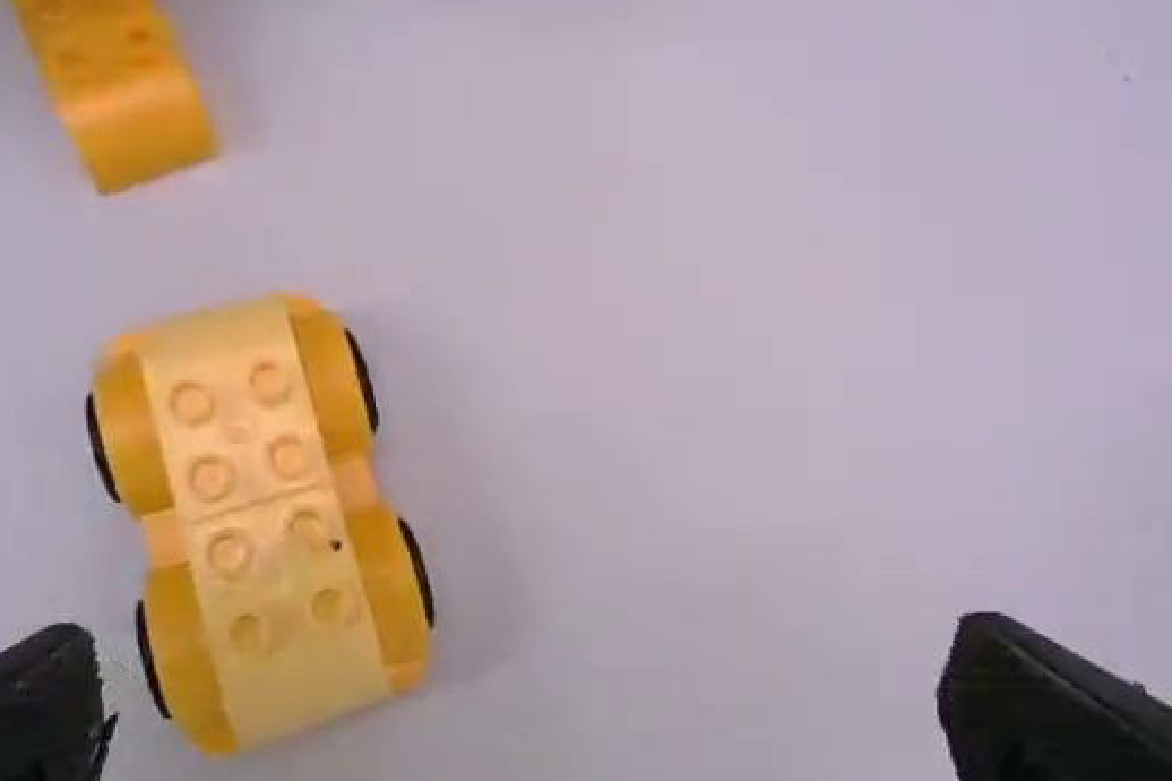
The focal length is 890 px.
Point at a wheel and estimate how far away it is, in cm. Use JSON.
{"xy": [410, 539], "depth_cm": 20.3}
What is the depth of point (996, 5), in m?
0.32
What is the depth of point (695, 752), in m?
0.23
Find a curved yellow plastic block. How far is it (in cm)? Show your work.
Position in the image: (114, 69)
Endpoints: (49, 93), (175, 41)
Apparent size = √((175 − 49)² + (93 − 41)²) = 136 px
Physical size ≈ 3.2 cm
Distance = focal length × physical size / apparent size = 890 × 3.2 / 136 = 20.9 cm
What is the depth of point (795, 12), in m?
0.29
